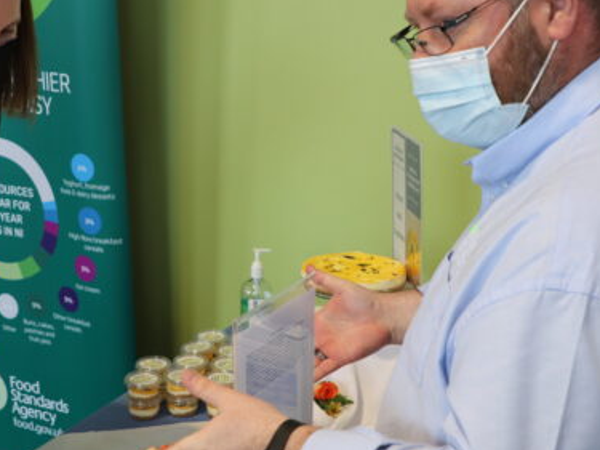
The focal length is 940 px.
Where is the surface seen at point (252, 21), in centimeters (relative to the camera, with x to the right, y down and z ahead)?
(-15, -64, 295)

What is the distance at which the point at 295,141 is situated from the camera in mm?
2987

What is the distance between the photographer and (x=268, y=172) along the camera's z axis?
10.0ft

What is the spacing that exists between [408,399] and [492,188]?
294 millimetres

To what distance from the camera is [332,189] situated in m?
2.98

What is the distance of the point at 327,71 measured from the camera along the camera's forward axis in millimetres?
2886

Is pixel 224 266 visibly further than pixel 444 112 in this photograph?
Yes

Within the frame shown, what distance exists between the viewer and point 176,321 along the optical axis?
3.34m

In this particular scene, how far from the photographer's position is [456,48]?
1.18 metres

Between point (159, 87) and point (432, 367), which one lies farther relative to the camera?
point (159, 87)

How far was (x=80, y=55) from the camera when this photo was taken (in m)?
2.86

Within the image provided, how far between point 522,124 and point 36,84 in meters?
1.19

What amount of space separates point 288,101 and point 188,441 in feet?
6.16

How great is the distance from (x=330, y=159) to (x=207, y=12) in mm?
619

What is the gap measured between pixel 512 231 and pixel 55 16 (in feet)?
7.35

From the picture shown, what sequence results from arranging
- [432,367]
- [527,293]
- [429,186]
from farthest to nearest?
1. [429,186]
2. [432,367]
3. [527,293]

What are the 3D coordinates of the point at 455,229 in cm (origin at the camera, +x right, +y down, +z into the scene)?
(46, 1, 283)

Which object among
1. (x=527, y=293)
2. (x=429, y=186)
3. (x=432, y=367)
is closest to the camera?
(x=527, y=293)

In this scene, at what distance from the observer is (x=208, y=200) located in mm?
3169

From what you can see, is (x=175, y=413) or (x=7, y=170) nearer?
(x=175, y=413)

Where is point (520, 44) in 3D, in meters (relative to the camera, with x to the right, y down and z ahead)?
(0.26, -0.22, 1.14)

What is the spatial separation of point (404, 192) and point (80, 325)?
129 cm

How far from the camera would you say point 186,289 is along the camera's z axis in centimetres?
329
